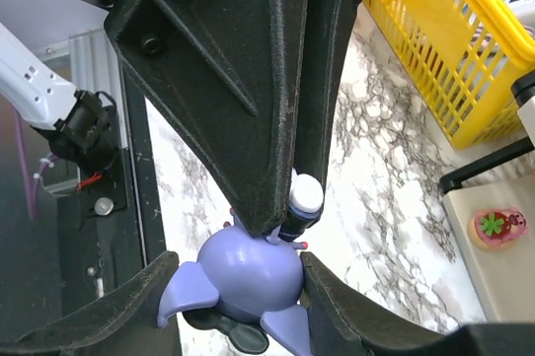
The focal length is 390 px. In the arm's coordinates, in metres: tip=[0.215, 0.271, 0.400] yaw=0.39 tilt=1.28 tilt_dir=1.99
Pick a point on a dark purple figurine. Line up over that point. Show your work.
Dark purple figurine: at (245, 275)
Where the gripper would land: (239, 259)
Error right in the image ≈ 0.005 m
Error up in the image ≈ -0.013 m
Image right, in the arm's axes = (cos(yaw), sin(yaw)) = (cos(0.39), sin(0.39)) = (0.925, 0.380)
Image up, in the arm's axes = (-sin(yaw), cos(yaw)) = (-0.380, 0.925)
Move = error right × image right + error up × image up = 0.005 × (0.925, 0.380) + (-0.013) × (-0.380, 0.925) = (0.010, -0.010) m
New position = tip + move = (0.215, 0.271) + (0.010, -0.010) = (0.225, 0.261) m
Distance to move = √(0.010² + (-0.010)²) = 0.014 m
Lined up before moving (within 0.02 m)? 0.014 < 0.02, so yes
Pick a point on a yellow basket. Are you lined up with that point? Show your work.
Yellow basket: at (457, 38)
Where the gripper would land: (239, 259)
Error right in the image ≈ 0.229 m
Error up in the image ≈ 0.318 m
Image right, in the arm's axes = (cos(yaw), sin(yaw)) = (cos(0.39), sin(0.39)) = (0.925, 0.380)
Image up, in the arm's axes = (-sin(yaw), cos(yaw)) = (-0.380, 0.925)
Move = error right × image right + error up × image up = 0.229 × (0.925, 0.380) + 0.318 × (-0.380, 0.925) = (0.091, 0.381) m
New position = tip + move = (0.215, 0.271) + (0.091, 0.381) = (0.306, 0.652) m
Distance to move = √(0.091² + 0.381²) = 0.392 m
Lined up (within 0.02 m)? 0.392 ≥ 0.02, so no
